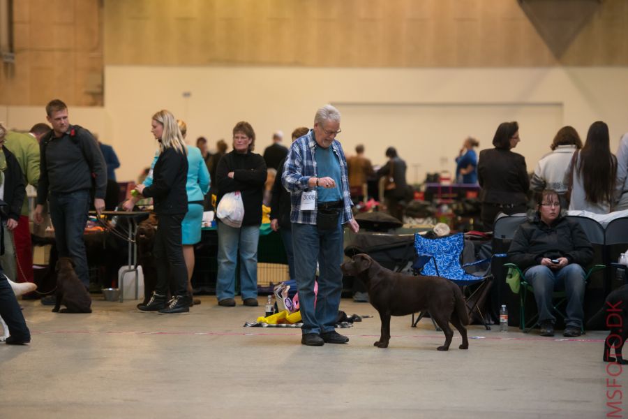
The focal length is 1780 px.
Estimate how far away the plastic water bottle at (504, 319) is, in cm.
1334.7
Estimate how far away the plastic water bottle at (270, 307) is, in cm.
1383.0
